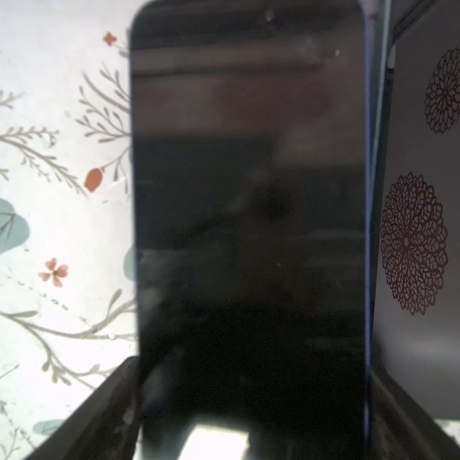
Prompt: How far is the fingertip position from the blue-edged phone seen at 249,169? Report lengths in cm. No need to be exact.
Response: Around 7 cm to the blue-edged phone seen at 249,169.

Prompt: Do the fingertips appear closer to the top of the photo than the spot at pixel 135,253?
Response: No.

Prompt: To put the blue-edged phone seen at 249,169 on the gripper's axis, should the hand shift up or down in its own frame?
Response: In the gripper frame, the vertical direction toward the blue-edged phone seen at 249,169 is up.

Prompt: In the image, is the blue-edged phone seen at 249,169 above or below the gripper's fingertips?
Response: In the image, the blue-edged phone seen at 249,169 is above the gripper's fingertips.

